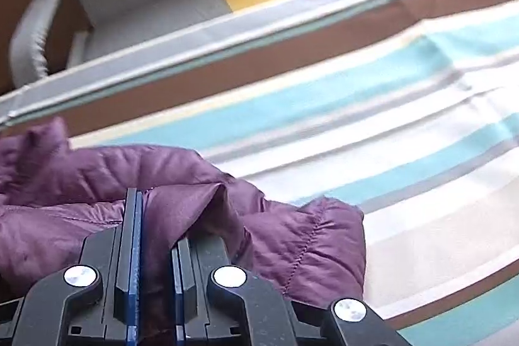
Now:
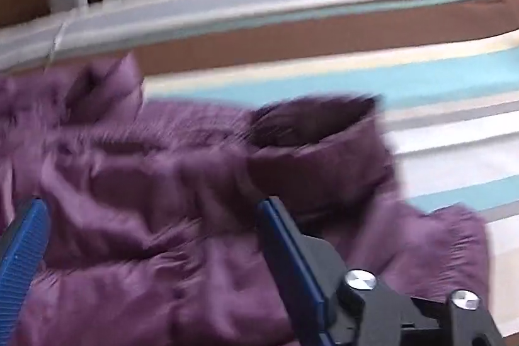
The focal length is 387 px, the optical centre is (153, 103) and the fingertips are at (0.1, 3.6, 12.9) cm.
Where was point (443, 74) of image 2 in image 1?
[332, 85]
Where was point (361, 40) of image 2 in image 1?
[261, 70]
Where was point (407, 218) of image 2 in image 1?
[266, 212]
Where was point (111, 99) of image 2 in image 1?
[47, 153]
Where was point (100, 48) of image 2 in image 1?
[46, 111]
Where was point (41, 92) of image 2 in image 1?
out of view
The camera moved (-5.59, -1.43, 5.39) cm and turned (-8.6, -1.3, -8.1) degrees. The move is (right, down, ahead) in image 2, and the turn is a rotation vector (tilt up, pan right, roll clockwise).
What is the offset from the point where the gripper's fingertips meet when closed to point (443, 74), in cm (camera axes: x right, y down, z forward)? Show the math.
In image 1: (332, 85)
Lens distortion: too large to triangulate
Estimated depth ≈ 22.1 cm
Right of the camera ≈ 20.9 cm
Down from the camera ≈ -2.1 cm
From the fingertips = (right, down, depth) − fingertips = (20.9, -2.1, 22.1) − (0.1, 3.6, 12.9) = (20.8, -5.7, 9.2) cm
Would the fingertips close on that exact spot? no
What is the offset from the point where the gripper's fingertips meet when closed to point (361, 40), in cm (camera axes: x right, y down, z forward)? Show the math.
In image 1: (261, 70)
Lens distortion: too large to triangulate
Estimated depth ≈ 27.2 cm
Right of the camera ≈ 16.5 cm
Down from the camera ≈ -5.0 cm
From the fingertips = (right, down, depth) − fingertips = (16.5, -5.0, 27.2) − (0.1, 3.6, 12.9) = (16.4, -8.6, 14.3) cm
Would the fingertips close on that exact spot? no
